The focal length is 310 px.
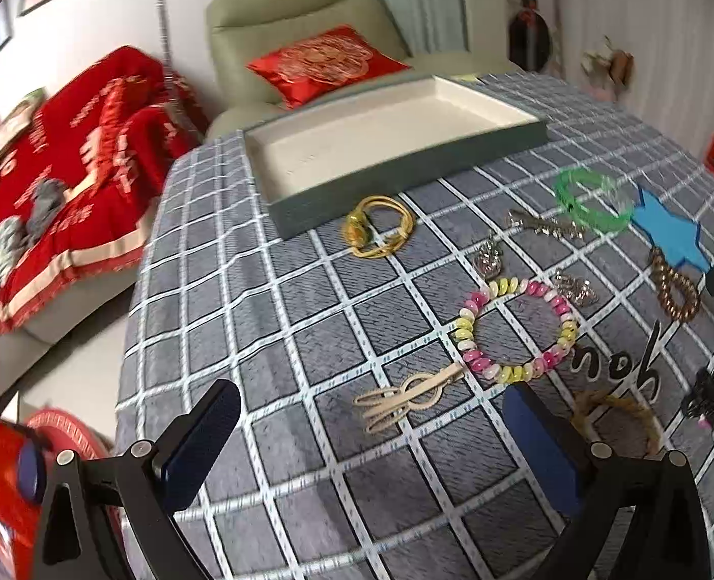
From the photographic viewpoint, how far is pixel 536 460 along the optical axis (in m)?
0.072

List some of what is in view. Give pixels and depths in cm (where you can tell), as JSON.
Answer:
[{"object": "tray", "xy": [392, 148]}, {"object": "table", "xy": [285, 311], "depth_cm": 19.3}]

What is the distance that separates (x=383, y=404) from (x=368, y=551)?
73 millimetres

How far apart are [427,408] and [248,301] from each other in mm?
134

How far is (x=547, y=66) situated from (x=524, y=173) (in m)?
2.183

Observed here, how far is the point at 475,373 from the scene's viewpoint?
14.6 cm

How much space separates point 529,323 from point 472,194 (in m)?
0.123

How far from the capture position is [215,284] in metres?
0.223

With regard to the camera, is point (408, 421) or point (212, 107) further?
point (212, 107)

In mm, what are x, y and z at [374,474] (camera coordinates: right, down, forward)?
(7, 84, 125)

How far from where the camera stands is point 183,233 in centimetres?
27.3

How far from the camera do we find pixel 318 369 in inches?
6.50

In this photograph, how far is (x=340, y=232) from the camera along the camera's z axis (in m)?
0.230

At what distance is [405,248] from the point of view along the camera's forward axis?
208 mm

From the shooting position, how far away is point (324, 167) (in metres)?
0.291

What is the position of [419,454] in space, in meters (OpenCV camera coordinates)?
(0.028, 0.075, 0.127)

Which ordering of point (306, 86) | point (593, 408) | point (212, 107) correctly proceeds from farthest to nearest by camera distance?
point (212, 107) > point (306, 86) > point (593, 408)

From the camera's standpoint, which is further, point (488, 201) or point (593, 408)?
point (488, 201)
